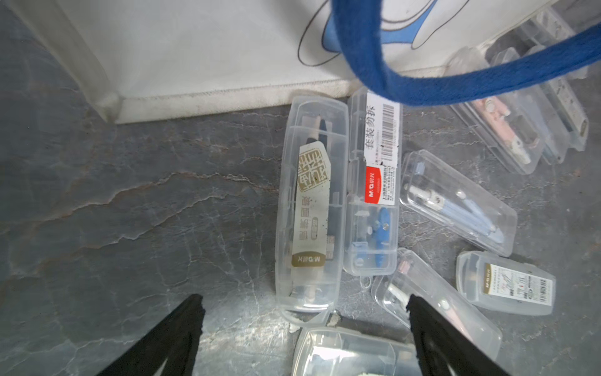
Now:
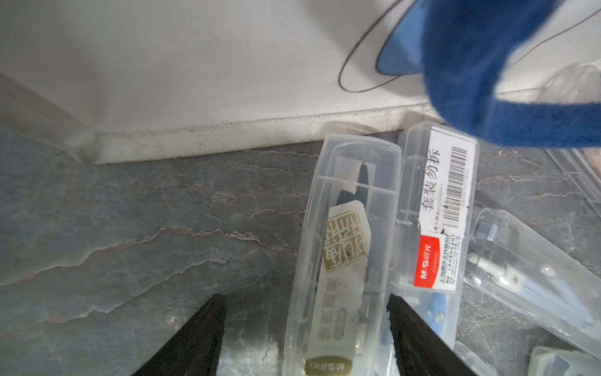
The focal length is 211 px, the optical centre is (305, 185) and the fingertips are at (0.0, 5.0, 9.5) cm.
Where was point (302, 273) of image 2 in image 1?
[283, 195]
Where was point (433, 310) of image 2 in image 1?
[380, 220]
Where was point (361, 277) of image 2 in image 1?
[326, 195]
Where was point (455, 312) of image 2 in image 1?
[397, 222]
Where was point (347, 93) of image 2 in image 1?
[305, 67]
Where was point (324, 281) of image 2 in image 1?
[300, 198]
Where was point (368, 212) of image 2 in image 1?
[328, 152]
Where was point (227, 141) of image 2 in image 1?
[219, 104]
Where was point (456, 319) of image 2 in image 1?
[398, 228]
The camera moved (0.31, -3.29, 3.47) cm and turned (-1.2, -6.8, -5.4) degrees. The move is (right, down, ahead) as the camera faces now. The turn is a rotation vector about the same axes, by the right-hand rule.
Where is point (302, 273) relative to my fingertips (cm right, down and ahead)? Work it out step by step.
In image 1: (283, 195)
Lens distortion: small
Without the rotation = (283, 195) rotated by (1.2, 6.8, 5.4) degrees = (307, 190)
Disparity in y = 190 − 273 = -83 px
Pixels from centre = 190 − 185 = 5 px
Depth = (focal length × move down − pixels from centre × move ahead) / disparity = (211 × (-3.29) − 5 × 3.47) / (-83) = (-694.19 − 17.35) / (-83) = -711.54 / (-83) = 8.6 cm
Right of the camera ≈ -0.1 cm
Down from the camera ≈ 3.3 cm
From the fingertips = (right, down, depth) − fingertips = (-0.1, 3.3, 8.6) − (0.0, 5.0, 9.5) = (-0.1, -1.7, -0.9) cm
Between the fingers? no
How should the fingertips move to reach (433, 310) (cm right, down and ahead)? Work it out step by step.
In image 1: (380, 220)
Lens distortion: small
Without the rotation = (380, 220) rotated by (1.2, 6.8, 5.4) degrees = (406, 226)
Disparity in y = 226 − 310 = -84 px
Pixels from centre = 226 − 185 = 41 px
Depth = (focal length × move down − pixels from centre × move ahead) / disparity = (211 × (-3.29) − 41 × 3.47) / (-84) = (-694.19 − 142.27) / (-84) = -836.46 / (-84) = 10.0 cm
Right of the camera ≈ 6.1 cm
Down from the camera ≈ 5.5 cm
From the fingertips = (right, down, depth) − fingertips = (6.1, 5.5, 10.0) − (0.0, 5.0, 9.5) = (6.1, 0.5, 0.5) cm
Between the fingers? no
